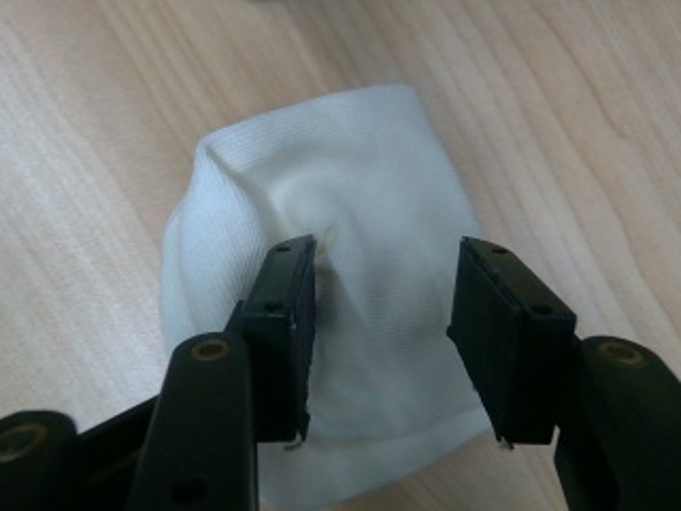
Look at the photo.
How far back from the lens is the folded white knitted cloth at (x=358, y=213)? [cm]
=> 10.8 centimeters.
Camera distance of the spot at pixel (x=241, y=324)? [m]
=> 0.073 meters.
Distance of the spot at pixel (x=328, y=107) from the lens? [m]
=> 0.105 meters.
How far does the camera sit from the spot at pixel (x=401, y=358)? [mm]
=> 110 millimeters.
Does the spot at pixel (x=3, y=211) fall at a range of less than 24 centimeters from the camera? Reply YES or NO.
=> YES.
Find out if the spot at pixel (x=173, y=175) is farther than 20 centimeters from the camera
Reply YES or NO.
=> NO.
